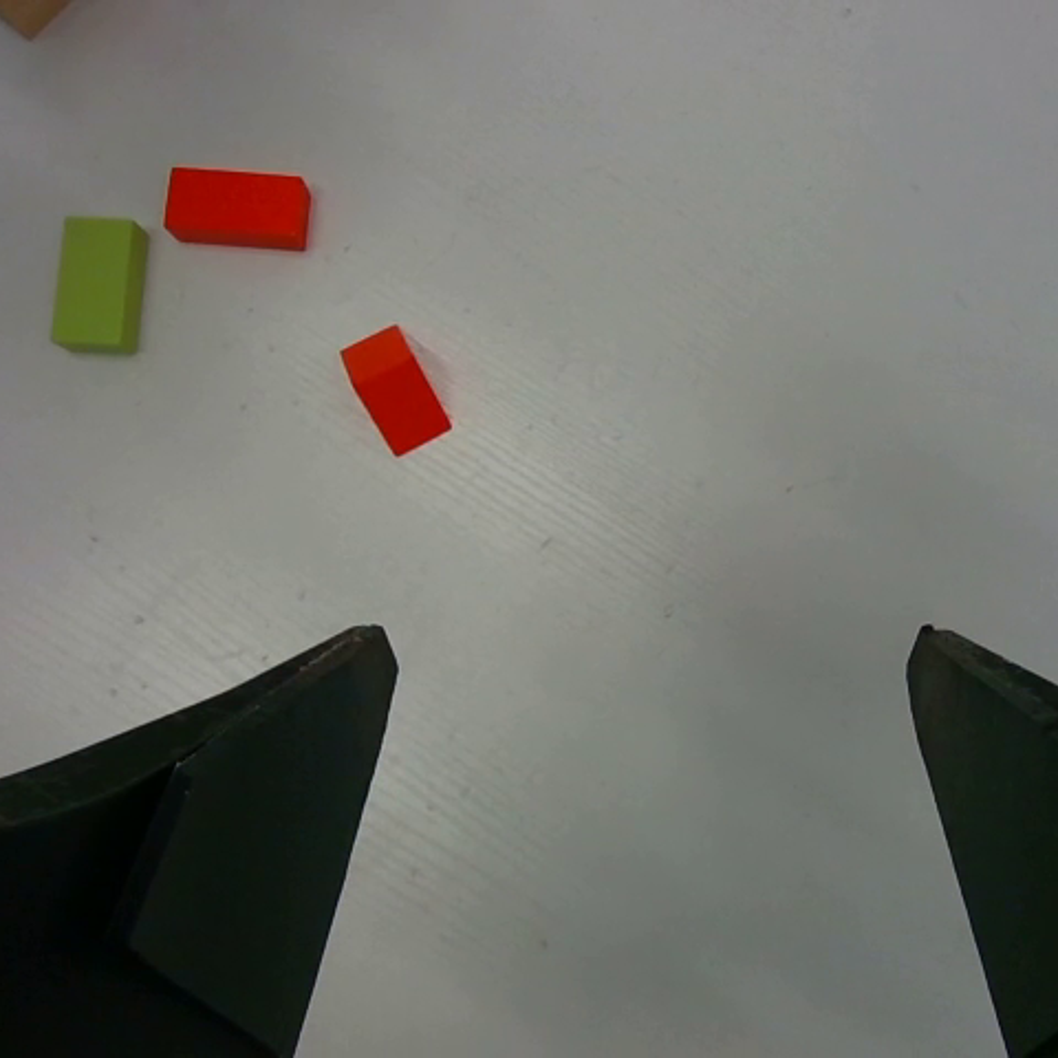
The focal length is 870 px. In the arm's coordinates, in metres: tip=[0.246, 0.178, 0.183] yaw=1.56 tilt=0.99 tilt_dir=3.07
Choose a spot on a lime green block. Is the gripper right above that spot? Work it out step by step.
Lime green block: pixel (106, 247)
Where the gripper would land: (612, 646)
Offset right in the image ≈ -0.192 m
Offset up in the image ≈ 0.150 m
Image right, in the arm's axes = (cos(yaw), sin(yaw)) = (cos(1.56), sin(1.56)) = (0.011, 1.000)
Image up, in the arm's axes = (-sin(yaw), cos(yaw)) = (-1.000, 0.011)
Move = offset right · image right + offset up · image up = -0.192 · (0.011, 1.000) + 0.150 · (-1.000, 0.011) = (-0.152, -0.190) m
New position = tip + move = (0.246, 0.178) + (-0.152, -0.190) = (0.094, -0.012) m
Distance to move = √((-0.152)² + (-0.190)²) = 0.243 m
Lined up (within 0.02 m)? 0.243 ≥ 0.02, so no
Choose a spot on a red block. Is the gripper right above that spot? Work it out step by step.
Red block: pixel (219, 208)
Where the gripper would land: (612, 646)
Offset right in the image ≈ -0.151 m
Offset up in the image ≈ 0.166 m
Image right, in the arm's axes = (cos(yaw), sin(yaw)) = (cos(1.56), sin(1.56)) = (0.011, 1.000)
Image up, in the arm's axes = (-sin(yaw), cos(yaw)) = (-1.000, 0.011)
Move = offset right · image right + offset up · image up = -0.151 · (0.011, 1.000) + 0.166 · (-1.000, 0.011) = (-0.168, -0.149) m
New position = tip + move = (0.246, 0.178) + (-0.168, -0.149) = (0.078, 0.029) m
Distance to move = √((-0.168)² + (-0.149)²) = 0.225 m
Lined up (within 0.02 m)? 0.225 ≥ 0.02, so no
